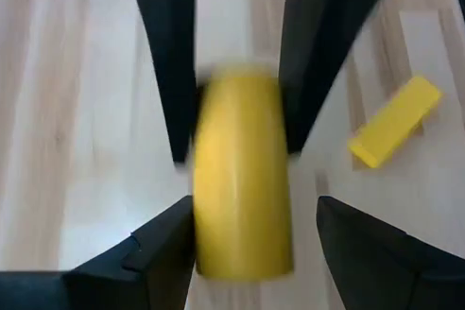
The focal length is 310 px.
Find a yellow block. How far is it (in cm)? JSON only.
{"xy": [387, 131], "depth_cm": 21.2}
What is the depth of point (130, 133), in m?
0.23
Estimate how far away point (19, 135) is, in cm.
22.4
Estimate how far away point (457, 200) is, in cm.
21.4
